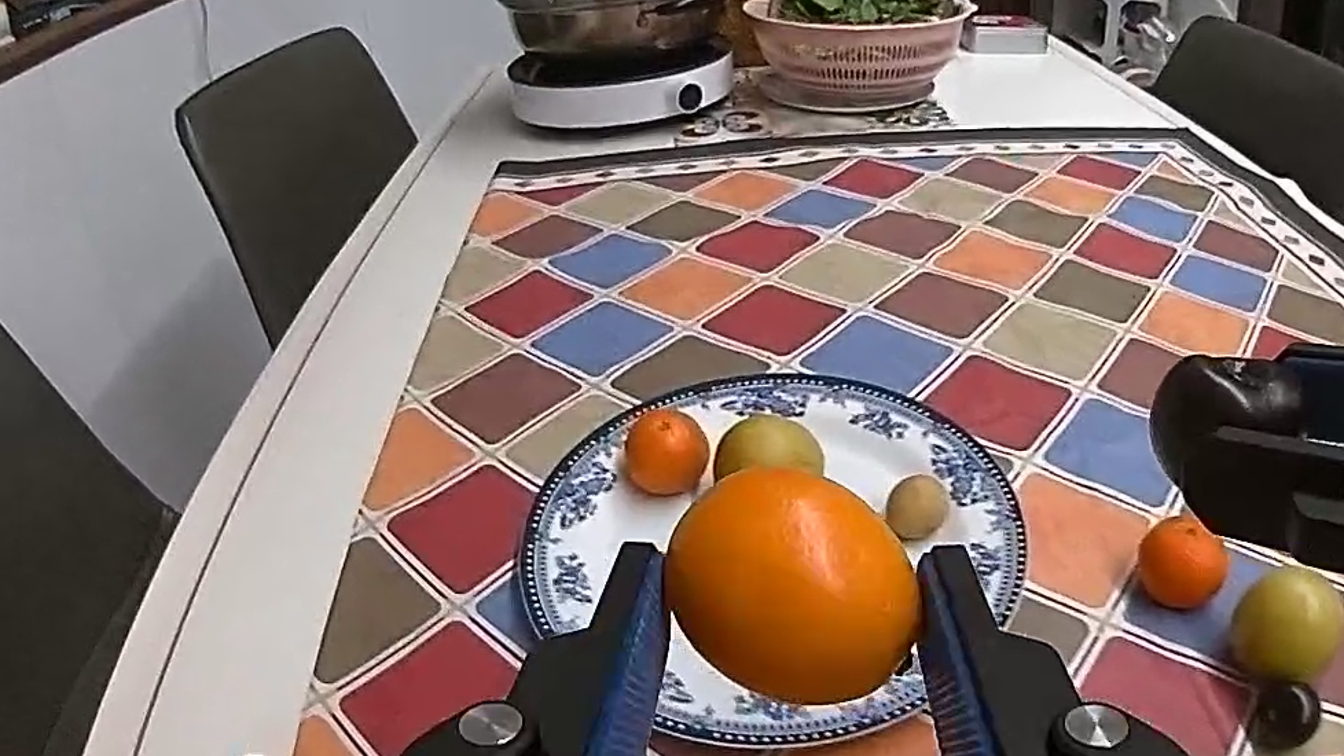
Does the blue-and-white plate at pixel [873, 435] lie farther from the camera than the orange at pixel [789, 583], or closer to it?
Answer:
farther
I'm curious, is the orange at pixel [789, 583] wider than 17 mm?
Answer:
yes
